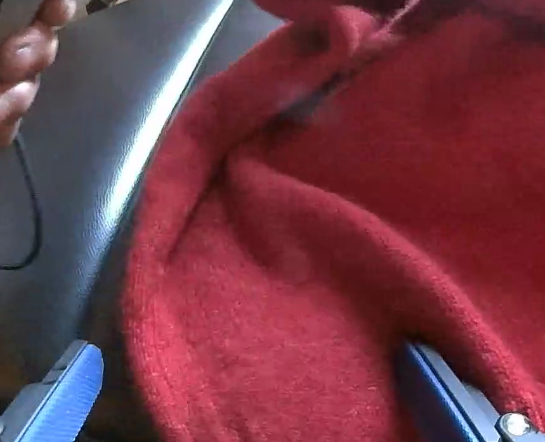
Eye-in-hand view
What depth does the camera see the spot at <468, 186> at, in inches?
4.8 in
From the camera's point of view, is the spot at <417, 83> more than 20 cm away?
no
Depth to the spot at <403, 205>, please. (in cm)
13.3 cm
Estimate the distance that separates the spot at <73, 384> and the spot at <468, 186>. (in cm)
13.9 cm
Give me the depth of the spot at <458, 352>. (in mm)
96 mm
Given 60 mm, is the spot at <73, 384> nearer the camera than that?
no
